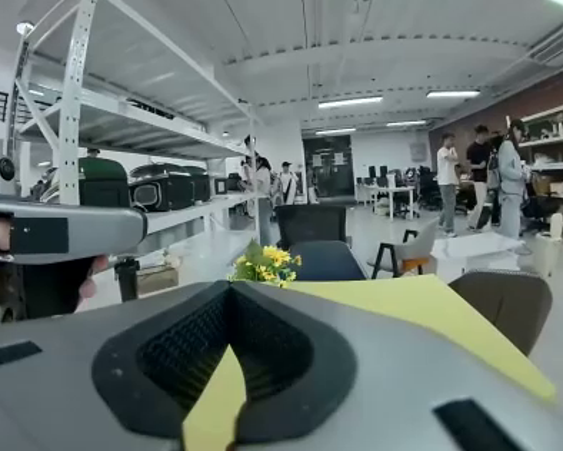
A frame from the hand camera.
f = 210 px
the spot at pixel (185, 72) range from camera: 0.98 meters
nearest pick (the spot at pixel (133, 146), the spot at pixel (283, 59)): the spot at pixel (133, 146)
the spot at pixel (373, 158) z distance from camera: 5.34 meters
camera range to the spot at pixel (170, 173): 0.94 meters
the spot at pixel (207, 108) camera depth: 1.67 meters
depth to the spot at pixel (162, 149): 1.38 meters
